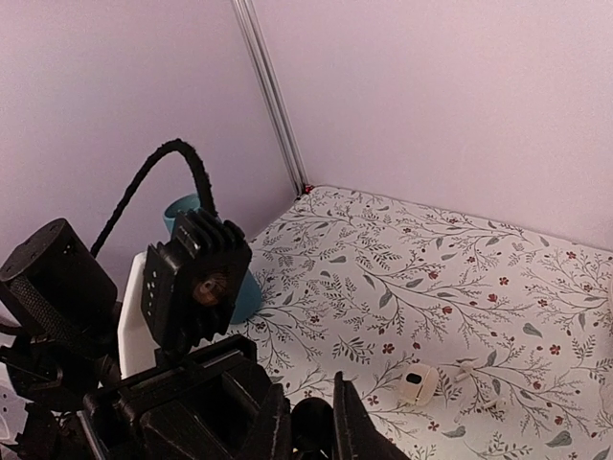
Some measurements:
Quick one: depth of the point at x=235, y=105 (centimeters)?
approx. 68.2 cm
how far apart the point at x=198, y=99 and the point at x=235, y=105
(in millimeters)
approx. 94 mm
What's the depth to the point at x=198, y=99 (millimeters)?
approx. 612 mm
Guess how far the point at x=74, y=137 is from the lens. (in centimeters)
approx. 45.0 cm
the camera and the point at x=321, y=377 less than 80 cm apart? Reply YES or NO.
YES
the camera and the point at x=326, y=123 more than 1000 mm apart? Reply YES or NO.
NO
